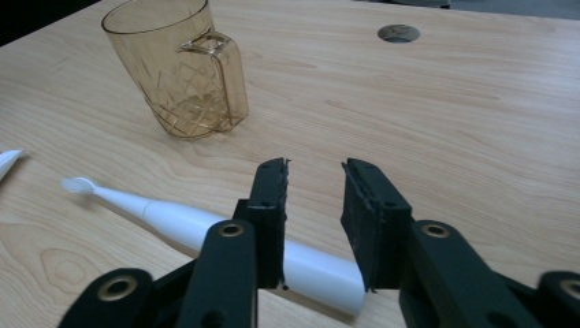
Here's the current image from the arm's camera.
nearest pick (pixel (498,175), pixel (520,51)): pixel (498,175)
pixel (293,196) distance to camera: 21.6 cm
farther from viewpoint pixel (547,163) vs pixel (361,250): pixel (547,163)
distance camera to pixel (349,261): 16.7 cm
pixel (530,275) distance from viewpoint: 16.5 cm
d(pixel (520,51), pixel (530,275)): 25.8 cm
